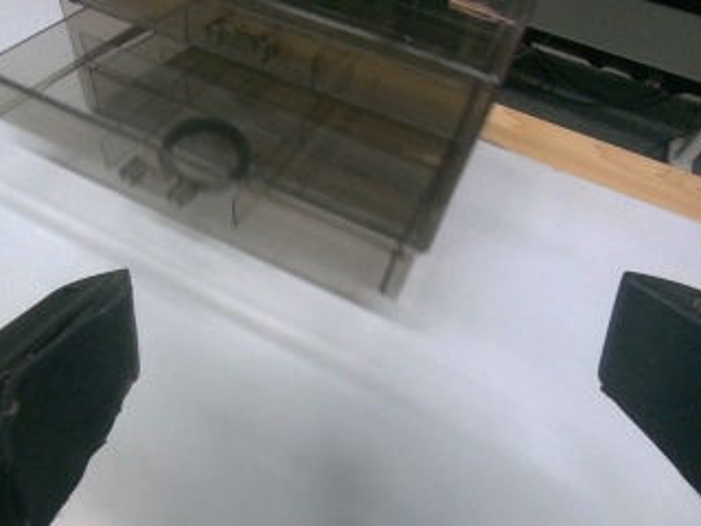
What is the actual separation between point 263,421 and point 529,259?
0.583 feet

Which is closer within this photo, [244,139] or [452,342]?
[452,342]

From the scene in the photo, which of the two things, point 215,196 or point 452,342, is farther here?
point 452,342

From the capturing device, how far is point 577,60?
1.812m

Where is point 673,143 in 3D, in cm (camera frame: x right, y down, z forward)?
(103.4, -38.3, 159.1)

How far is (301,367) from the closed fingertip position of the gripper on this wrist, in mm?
111

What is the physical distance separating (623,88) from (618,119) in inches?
8.92

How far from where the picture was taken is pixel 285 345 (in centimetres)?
21.9

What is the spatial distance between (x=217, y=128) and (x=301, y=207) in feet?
0.363

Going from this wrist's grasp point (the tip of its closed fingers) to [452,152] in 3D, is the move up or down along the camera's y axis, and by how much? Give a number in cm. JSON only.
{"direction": "up", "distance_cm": 5.9}

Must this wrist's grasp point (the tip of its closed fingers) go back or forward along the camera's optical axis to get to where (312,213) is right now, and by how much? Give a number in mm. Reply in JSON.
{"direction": "forward", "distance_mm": 75}

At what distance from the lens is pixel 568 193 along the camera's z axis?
1.079 feet

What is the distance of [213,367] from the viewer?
0.206 metres

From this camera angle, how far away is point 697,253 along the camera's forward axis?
0.312 metres

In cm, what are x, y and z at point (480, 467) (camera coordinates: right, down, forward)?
(5.4, 8.5, 20.0)

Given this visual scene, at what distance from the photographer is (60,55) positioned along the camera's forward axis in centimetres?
25.0

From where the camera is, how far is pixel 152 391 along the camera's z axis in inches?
7.62

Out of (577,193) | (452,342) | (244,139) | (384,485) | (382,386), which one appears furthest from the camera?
(577,193)

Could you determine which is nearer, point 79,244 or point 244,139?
point 79,244

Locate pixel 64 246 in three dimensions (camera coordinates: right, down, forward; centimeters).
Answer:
(-14.5, -0.8, 23.1)

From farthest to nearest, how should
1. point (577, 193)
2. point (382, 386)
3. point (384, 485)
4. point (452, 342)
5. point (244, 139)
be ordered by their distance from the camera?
1. point (577, 193)
2. point (244, 139)
3. point (452, 342)
4. point (382, 386)
5. point (384, 485)

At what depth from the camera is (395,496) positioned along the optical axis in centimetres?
18.6

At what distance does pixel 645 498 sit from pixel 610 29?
1.713 m

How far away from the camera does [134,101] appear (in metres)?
0.277

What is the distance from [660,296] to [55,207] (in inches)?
10.61

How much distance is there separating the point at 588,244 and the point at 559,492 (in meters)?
0.157

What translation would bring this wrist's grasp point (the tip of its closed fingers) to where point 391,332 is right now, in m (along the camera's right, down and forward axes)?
(0.018, 0.025, 0.122)
